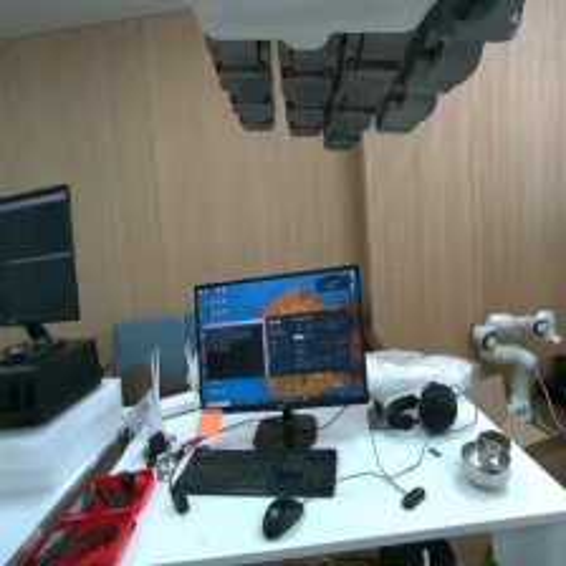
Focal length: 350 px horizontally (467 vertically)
Question: What's the z-distance of point (385, 438) from the camera in m? Reply in plain English.
Answer: 1.05 m or so.

Question: Depth estimate for point (516, 362), please. (Unit: m) Reply in plain English.
Answer: Looks like 2.52 m.

Question: What's the range from the camera to point (89, 319) in m? Reply in plain English.
Answer: Point (89, 319) sits about 2.85 m away.

Question: Would you say point (519, 370) lies more than 1 m from where the camera is? (yes/no)
Answer: Yes

Question: What's the z-distance of point (241, 195) from the camera in m? Reply in plain English.
Answer: Roughly 2.79 m from the viewpoint.

